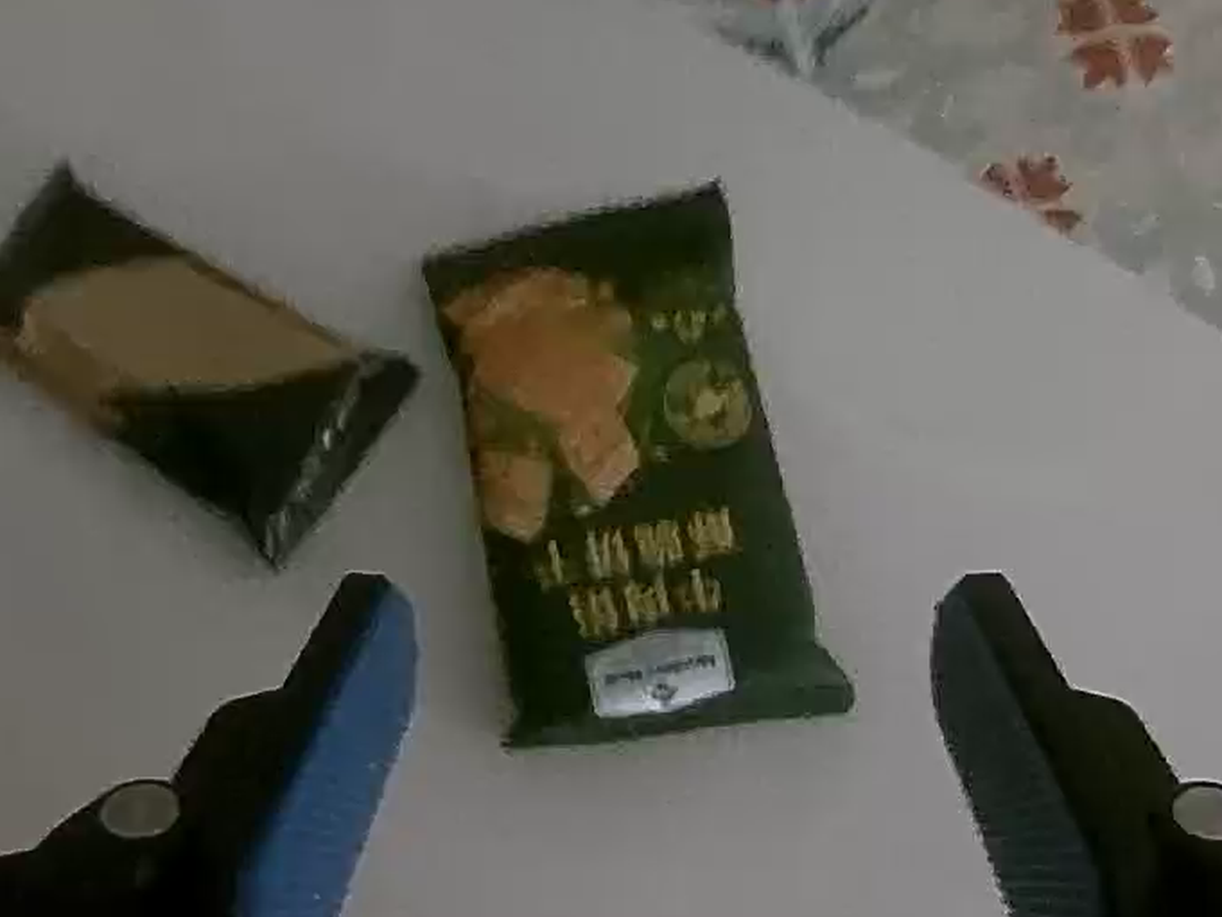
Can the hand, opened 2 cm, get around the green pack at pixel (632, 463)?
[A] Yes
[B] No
B
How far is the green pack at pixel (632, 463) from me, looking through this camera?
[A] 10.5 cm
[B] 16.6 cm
B
